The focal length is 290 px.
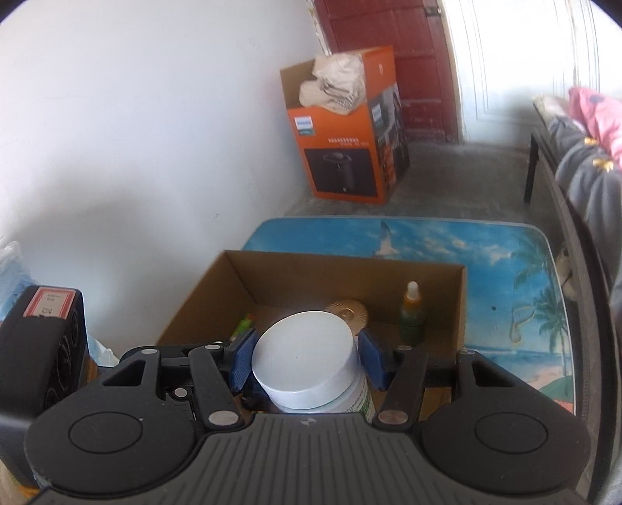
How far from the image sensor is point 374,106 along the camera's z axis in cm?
105.5

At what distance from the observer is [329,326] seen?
12.2 cm

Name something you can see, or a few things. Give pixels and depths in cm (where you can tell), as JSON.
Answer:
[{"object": "orange carton", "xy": [346, 128], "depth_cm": 113.2}, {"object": "water jug", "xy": [12, 268]}, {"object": "white cap", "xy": [305, 357], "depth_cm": 11.2}, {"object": "green dropper bottle", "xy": [412, 315], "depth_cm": 28.4}, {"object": "open cardboard box", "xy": [435, 274], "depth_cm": 27.0}]

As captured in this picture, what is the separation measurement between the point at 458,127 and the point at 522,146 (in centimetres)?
45.3

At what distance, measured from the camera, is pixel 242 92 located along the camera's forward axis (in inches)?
42.22

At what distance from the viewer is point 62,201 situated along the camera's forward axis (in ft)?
1.874

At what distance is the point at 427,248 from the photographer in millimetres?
435

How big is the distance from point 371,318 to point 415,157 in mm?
1539

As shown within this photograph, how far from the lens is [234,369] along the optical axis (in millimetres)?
93

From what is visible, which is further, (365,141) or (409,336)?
(365,141)

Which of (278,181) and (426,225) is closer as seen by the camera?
(426,225)

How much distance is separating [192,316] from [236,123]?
101.3cm

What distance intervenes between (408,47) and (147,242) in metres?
1.718

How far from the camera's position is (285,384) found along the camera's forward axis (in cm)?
10.4

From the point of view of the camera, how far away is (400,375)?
0.076 m

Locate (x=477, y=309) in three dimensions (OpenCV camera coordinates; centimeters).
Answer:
(21.8, 5.8, 32.9)

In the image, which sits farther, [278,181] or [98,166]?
[278,181]

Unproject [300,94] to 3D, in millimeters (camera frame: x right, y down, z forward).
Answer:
(-36, -769, 1154)
